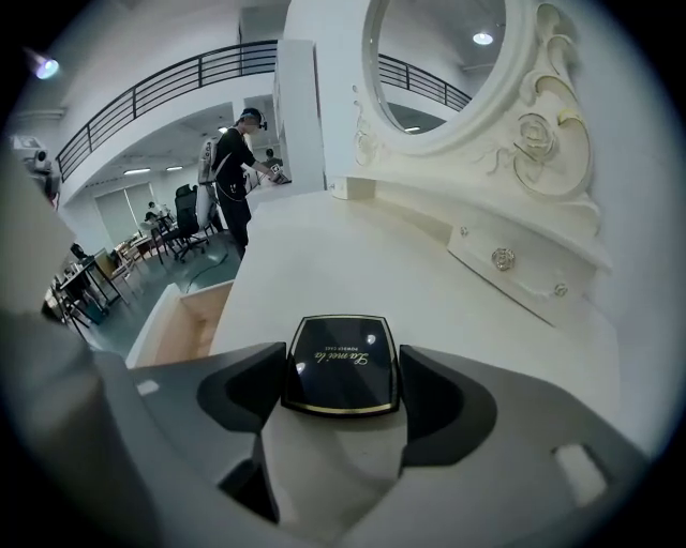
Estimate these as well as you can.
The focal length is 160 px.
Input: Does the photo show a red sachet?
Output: No
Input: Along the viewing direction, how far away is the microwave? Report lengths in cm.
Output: I can't tell, because I don't see any microwave.
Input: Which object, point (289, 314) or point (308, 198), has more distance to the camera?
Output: Point (308, 198)
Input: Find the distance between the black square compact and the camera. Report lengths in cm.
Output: About 9.8 cm
